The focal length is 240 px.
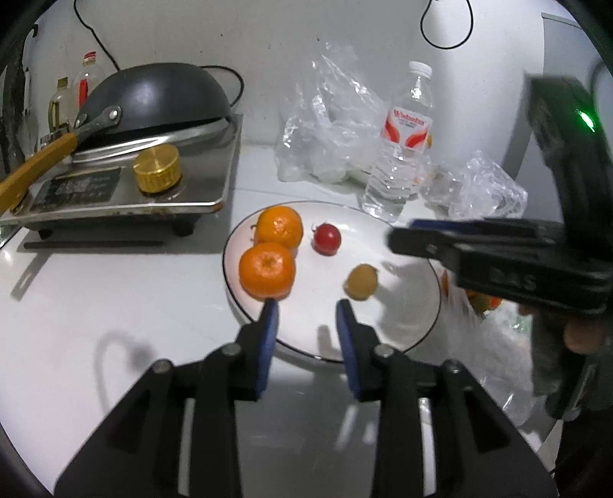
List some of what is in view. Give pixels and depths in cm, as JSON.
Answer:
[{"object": "white plate", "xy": [391, 337], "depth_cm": 14.8}, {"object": "table", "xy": [115, 299], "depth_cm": 14.1}]

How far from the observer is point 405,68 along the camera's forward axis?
44.8 cm

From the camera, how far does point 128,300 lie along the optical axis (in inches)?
5.67

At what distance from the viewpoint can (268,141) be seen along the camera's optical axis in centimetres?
54.2

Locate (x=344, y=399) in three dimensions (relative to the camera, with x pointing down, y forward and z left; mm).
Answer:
(93, 120, -24)

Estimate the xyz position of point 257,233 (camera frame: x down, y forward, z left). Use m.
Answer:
(-0.011, 0.179, 0.036)

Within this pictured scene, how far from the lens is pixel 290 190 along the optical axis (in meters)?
0.339

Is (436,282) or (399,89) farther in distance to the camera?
(399,89)

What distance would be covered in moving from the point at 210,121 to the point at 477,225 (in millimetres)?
340

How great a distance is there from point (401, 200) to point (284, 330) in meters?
0.241

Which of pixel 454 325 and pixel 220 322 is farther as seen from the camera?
pixel 454 325

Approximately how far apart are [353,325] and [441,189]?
1.199ft

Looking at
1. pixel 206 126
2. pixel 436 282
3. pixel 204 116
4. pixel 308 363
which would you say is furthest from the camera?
pixel 204 116

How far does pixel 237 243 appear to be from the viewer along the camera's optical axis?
0.580 feet

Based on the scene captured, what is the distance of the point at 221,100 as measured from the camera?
1.043ft

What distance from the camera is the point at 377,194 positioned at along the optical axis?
29.2 centimetres

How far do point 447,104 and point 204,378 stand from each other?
81.1cm

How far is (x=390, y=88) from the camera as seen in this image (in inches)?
19.15
